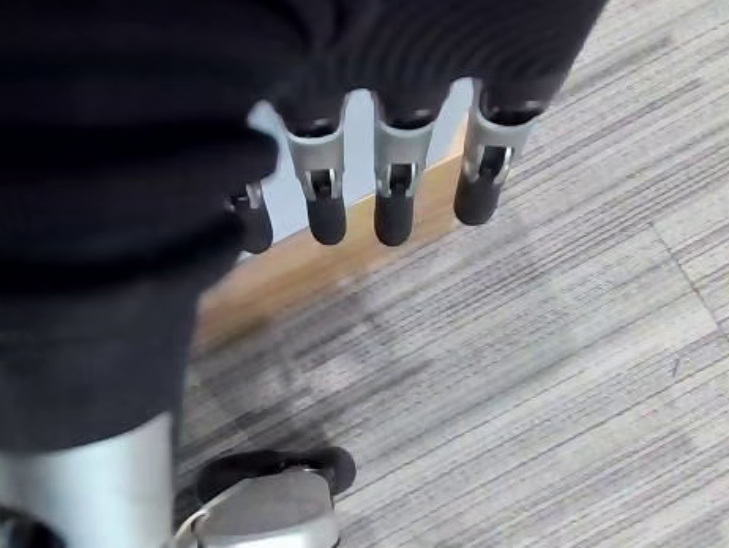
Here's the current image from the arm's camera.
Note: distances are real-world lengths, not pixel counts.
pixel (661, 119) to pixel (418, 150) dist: 0.653m
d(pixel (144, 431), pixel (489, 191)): 0.132m
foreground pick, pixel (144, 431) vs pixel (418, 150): pixel (144, 431)
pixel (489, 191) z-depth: 0.172m
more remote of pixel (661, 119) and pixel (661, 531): pixel (661, 119)
